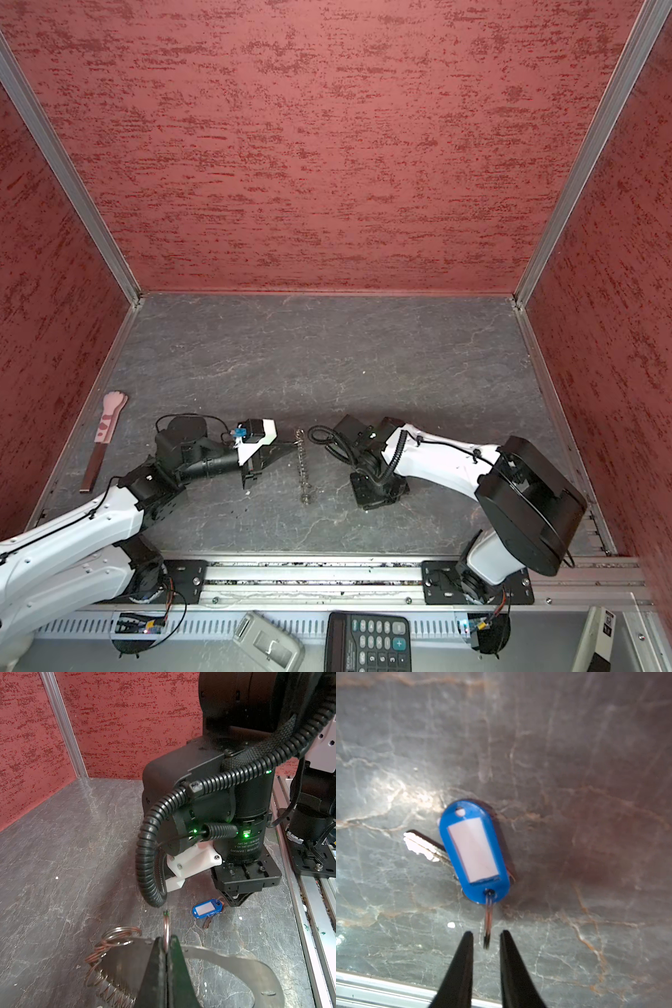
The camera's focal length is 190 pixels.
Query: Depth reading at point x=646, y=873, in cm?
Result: The camera is 9.3 cm from point x=646, y=873.
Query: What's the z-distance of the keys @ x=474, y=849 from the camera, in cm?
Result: It's about 8.0 cm away.
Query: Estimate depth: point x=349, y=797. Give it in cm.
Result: I'd estimate 6.8 cm.
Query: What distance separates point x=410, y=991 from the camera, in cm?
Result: 14.9 cm from the camera.
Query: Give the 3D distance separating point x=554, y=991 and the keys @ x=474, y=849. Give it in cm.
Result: About 13.2 cm, straight-line.
